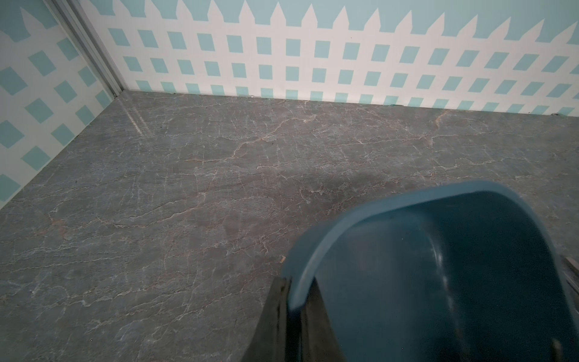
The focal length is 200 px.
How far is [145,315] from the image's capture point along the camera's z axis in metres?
0.20

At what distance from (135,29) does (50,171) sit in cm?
28.8

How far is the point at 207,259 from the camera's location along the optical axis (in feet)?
0.78

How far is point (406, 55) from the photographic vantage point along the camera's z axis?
40.6 centimetres

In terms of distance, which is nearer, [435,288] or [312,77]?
[435,288]

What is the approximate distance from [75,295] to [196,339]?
14.1 centimetres

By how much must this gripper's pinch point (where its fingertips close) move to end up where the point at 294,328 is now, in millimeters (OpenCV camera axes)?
(1, -3, -28)

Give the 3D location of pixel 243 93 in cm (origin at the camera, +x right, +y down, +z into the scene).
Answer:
(-11.3, -18.5, 48.5)

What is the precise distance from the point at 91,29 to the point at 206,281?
20.33 inches

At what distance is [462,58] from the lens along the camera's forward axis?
40.4 cm

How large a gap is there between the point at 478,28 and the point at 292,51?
1.124 ft

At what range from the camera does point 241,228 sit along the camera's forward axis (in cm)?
26.4

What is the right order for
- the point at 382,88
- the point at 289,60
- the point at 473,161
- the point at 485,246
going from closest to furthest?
the point at 485,246 < the point at 473,161 < the point at 289,60 < the point at 382,88

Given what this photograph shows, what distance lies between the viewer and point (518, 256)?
0.425 feet

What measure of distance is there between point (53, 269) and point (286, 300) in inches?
12.11

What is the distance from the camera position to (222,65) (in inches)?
17.36

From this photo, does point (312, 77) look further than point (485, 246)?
Yes

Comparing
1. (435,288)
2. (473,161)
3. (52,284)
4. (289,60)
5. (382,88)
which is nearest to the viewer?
(435,288)

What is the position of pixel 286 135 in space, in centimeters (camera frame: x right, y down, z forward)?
(-0.7, -7.1, 37.7)

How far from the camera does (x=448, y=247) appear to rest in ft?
0.55

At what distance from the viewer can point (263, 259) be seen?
9.47 inches

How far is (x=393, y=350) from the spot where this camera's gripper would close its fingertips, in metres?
0.11

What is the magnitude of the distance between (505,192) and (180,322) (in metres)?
0.28

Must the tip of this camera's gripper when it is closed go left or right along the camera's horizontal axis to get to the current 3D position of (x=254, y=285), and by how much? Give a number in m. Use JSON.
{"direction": "left", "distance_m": 0.040}

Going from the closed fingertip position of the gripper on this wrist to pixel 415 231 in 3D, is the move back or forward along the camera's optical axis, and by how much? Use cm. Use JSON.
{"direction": "forward", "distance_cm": 7.6}

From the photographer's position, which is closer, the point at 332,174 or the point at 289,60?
the point at 332,174

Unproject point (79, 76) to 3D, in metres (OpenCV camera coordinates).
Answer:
(-0.423, -0.187, 0.403)
